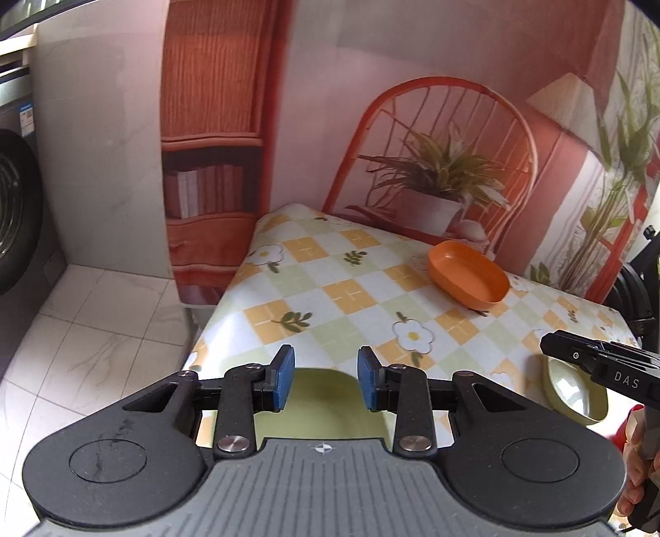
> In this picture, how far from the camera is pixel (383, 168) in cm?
55.7
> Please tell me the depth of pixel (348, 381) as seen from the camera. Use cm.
28.0
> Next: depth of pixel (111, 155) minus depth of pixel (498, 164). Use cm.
20.6
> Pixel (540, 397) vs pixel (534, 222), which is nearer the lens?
pixel (540, 397)
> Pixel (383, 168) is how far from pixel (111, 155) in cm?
80.8
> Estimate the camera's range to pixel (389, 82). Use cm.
42.9
